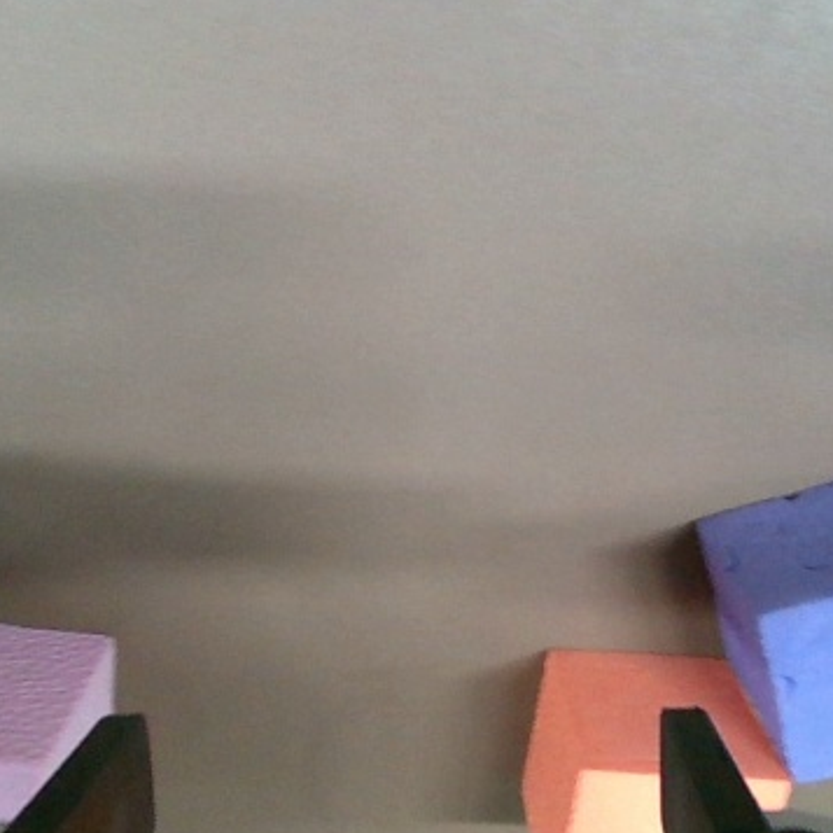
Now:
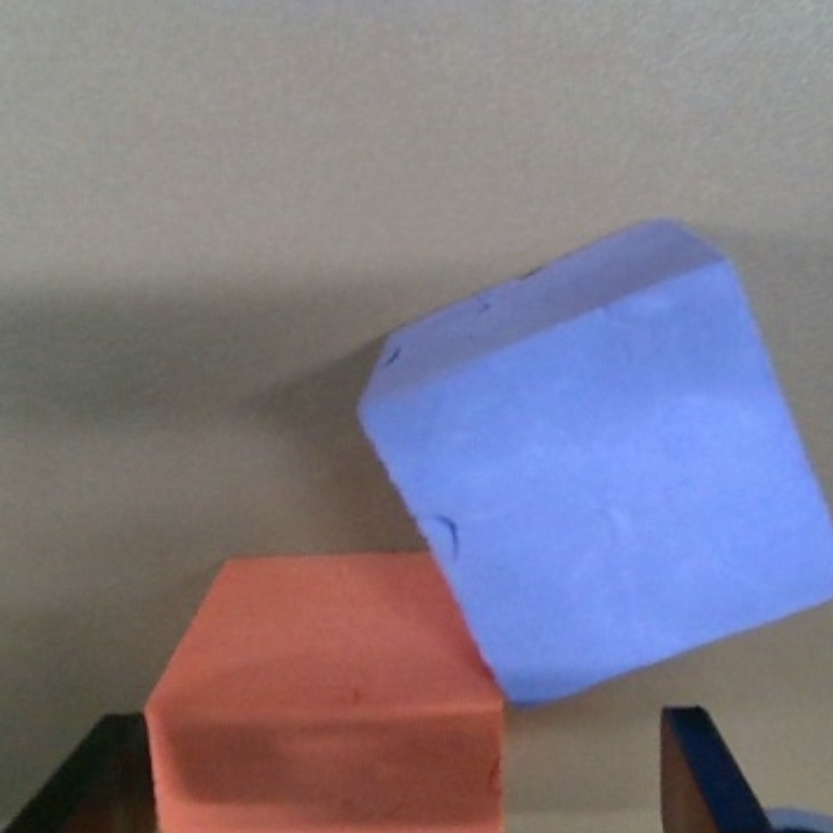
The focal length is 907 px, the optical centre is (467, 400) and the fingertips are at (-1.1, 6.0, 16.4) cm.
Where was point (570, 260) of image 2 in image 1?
[827, 497]
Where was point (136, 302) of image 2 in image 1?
[531, 485]
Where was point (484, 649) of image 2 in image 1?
[787, 748]
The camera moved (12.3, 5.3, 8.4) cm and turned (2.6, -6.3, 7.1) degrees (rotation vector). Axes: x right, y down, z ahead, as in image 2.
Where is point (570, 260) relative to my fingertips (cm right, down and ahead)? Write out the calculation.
In image 1: (827, 497)
Lens distortion: small
With the camera's turn undone = (827, 497) rotated by (-2.6, 6.3, -7.1) degrees = (963, 491)
Shift in x = 963 - 570 = 393 px
Pixels from centre = 963 - 467 = 496 px
Depth = (focal length * move right - pixels from centre * move ahead) / shift = (907 * 12.3 - 496 * 8.4) / 393 = (11156.1 - 4166.4) / 393 = 6989.7 / 393 = 17.8 cm
Right of the camera = (x - centre x) * depth / focal length = (570 - 467) * 17.8 / 907 = 2.0 cm
Down from the camera = (y - centre y) * depth / focal length = (260 - 400) * 17.8 / 907 = -2.7 cm
Offset = (right, down, depth) - fingertips = (2.0, -2.7, 17.8) - (-1.1, 6.0, 16.4) = (3.1, -8.7, 1.4) cm
Between the fingers? no
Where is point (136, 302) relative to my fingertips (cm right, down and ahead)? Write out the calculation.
In image 1: (531, 485)
Lens distortion: small
With the camera's turn undone = (531, 485) rotated by (-2.6, 6.3, -7.1) degrees = (646, 513)
Shift in x = 646 - 136 = 510 px
Pixels from centre = 646 - 467 = 179 px
Depth = (focal length * move right - pixels from centre * move ahead) / shift = (907 * 12.3 - 179 * 8.4) / 510 = (11156.1 - 1503.6) / 510 = 9652.5 / 510 = 18.9 cm
Right of the camera = (x - centre x) * depth / focal length = (136 - 467) * 18.9 / 907 = -6.9 cm
Down from the camera = (y - centre y) * depth / focal length = (302 - 400) * 18.9 / 907 = -2.0 cm
Offset = (right, down, depth) - fingertips = (-6.9, -2.0, 18.9) - (-1.1, 6.0, 16.4) = (-5.8, -8.0, 2.5) cm
Between the fingers? no
